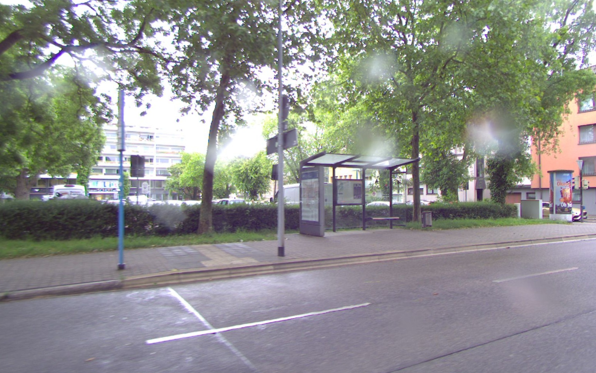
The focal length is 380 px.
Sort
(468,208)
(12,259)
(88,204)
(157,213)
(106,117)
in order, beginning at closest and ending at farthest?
(12,259)
(88,204)
(157,213)
(468,208)
(106,117)

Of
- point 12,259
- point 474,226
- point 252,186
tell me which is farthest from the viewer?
point 252,186

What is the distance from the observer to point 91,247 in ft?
31.7

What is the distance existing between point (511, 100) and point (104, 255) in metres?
12.5

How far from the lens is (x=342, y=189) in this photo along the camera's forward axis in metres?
15.2

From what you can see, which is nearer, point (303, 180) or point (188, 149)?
point (303, 180)

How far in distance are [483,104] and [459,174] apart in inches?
420

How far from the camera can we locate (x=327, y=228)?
14718 millimetres

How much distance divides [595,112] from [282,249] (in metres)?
36.2

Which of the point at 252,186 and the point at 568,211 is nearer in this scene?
the point at 568,211

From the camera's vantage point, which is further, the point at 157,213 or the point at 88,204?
the point at 157,213

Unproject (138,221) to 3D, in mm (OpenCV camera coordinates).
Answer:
(-5519, 1146, 13168)

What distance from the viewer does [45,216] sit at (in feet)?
37.4

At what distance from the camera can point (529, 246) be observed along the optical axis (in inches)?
454

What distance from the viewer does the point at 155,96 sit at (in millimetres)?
22393

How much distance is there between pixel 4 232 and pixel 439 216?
16.3m

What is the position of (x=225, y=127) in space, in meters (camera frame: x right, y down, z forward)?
(-3.32, -2.59, 17.46)

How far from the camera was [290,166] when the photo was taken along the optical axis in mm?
49427

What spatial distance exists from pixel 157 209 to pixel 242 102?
24.3ft

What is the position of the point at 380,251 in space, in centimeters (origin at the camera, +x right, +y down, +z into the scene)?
(214, 164, 985)

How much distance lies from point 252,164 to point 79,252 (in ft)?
171

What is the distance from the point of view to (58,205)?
11737mm

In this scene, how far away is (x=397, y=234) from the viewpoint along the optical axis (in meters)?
12.9
